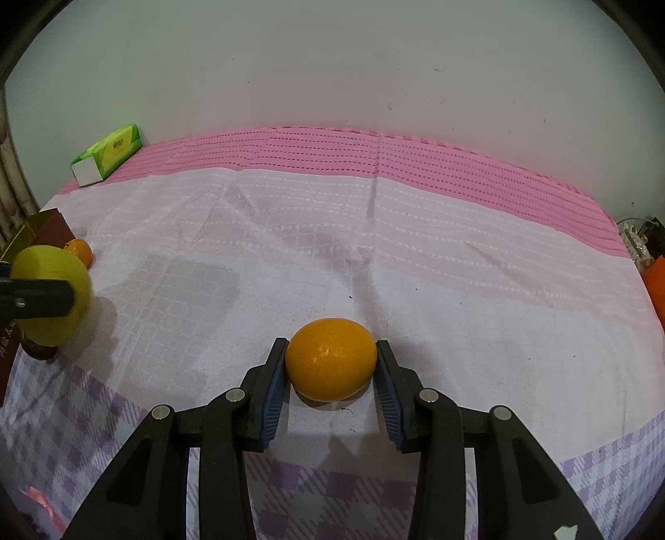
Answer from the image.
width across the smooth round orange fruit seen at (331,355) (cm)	3.7
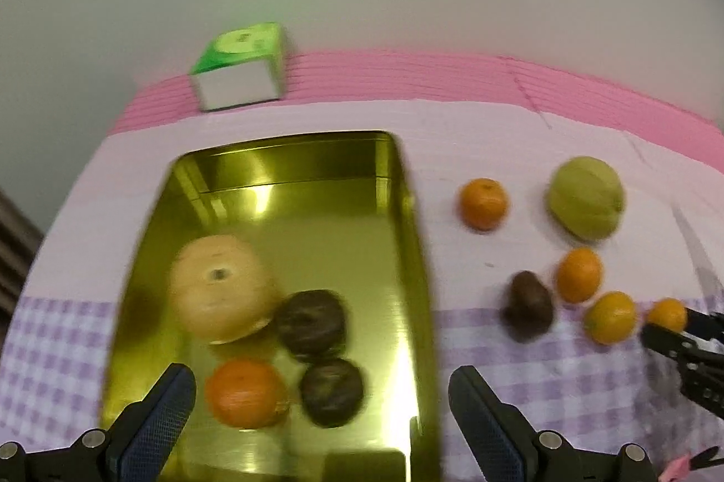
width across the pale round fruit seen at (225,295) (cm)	5.8
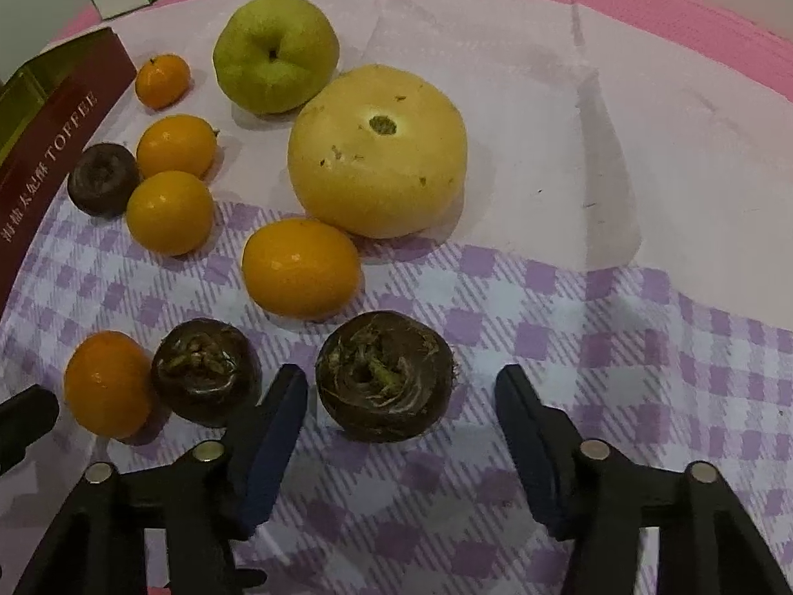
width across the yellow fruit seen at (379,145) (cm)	6.1
